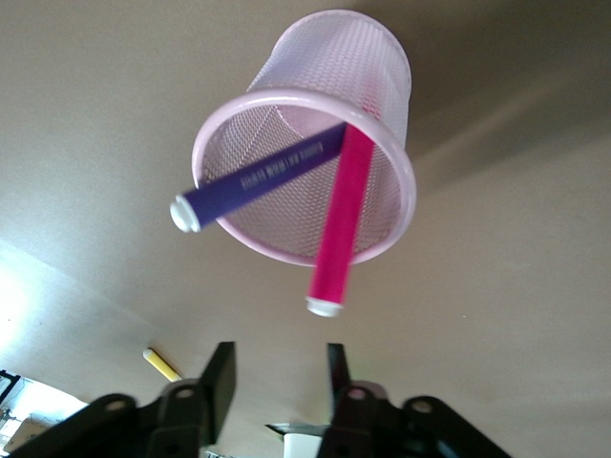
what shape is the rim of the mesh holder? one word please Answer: round
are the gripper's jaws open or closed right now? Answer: open
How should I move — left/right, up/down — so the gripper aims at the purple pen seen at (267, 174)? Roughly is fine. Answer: Left 1 centimetre, up 8 centimetres
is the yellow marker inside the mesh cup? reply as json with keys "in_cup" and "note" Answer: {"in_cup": false, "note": "the yellow marker is lying outside the cup, near the gripper"}
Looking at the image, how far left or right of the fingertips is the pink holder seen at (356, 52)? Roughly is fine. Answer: Right 3 centimetres
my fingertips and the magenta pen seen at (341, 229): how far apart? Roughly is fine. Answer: 7 centimetres
